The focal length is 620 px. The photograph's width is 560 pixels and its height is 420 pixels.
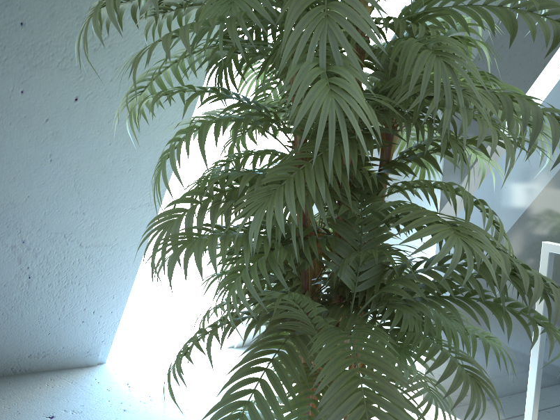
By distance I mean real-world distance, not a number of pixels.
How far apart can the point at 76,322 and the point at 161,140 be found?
104 centimetres

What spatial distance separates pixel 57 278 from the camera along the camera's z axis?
8.03 feet

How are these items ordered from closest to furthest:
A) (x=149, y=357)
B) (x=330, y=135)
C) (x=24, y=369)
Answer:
1. (x=330, y=135)
2. (x=24, y=369)
3. (x=149, y=357)

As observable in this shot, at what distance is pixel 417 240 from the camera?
276 cm

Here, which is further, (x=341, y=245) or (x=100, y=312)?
(x=100, y=312)

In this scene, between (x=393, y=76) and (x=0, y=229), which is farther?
(x=0, y=229)

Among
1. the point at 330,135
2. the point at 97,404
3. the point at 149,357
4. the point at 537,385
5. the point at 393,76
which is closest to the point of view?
the point at 330,135

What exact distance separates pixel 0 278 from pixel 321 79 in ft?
6.15

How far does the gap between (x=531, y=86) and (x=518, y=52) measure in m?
0.15

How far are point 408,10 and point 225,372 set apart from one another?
7.19 ft

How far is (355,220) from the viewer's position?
1.23m

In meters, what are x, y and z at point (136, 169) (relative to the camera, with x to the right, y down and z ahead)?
(-0.52, -0.15, 2.20)

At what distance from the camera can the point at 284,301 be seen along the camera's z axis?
3.86 ft

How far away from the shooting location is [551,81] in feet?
7.22

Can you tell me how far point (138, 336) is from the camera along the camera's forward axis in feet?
10.9

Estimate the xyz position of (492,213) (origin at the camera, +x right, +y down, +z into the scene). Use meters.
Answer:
(0.40, 0.01, 1.17)

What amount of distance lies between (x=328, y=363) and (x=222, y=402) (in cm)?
26

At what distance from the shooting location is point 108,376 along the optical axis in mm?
2865

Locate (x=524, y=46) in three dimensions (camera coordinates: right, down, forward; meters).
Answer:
(0.89, -0.60, 2.29)

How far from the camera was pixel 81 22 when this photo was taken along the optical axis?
173 cm

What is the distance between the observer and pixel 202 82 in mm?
2044

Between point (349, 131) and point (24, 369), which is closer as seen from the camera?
point (349, 131)

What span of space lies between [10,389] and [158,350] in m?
0.79
